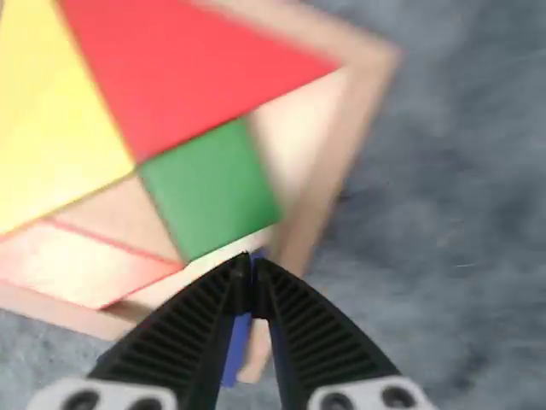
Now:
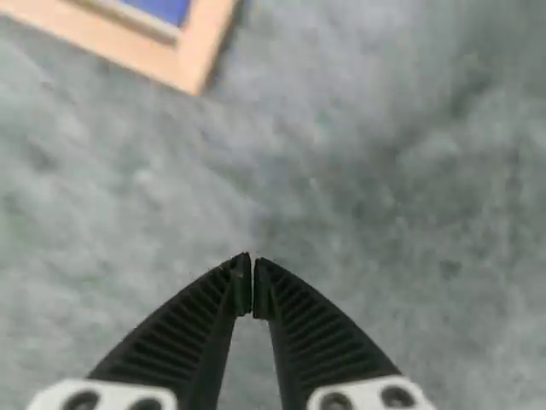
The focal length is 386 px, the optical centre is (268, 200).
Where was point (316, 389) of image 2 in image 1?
on the gripper
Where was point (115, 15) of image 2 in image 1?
hidden
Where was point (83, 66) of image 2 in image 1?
hidden
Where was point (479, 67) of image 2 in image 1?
[477, 340]
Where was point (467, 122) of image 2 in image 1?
[474, 379]
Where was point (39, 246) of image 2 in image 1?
out of view
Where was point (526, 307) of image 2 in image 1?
out of view
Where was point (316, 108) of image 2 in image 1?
hidden
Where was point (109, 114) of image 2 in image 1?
hidden
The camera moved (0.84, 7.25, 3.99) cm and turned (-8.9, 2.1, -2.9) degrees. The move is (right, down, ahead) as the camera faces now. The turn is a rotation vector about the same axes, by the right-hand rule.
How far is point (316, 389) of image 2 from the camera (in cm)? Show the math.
In image 1: it moves with the camera, so can't triangulate
Estimated depth ≈ 7.6 cm
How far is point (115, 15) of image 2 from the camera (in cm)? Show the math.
In image 1: hidden, so can't triangulate
Estimated depth ≈ 10.6 cm
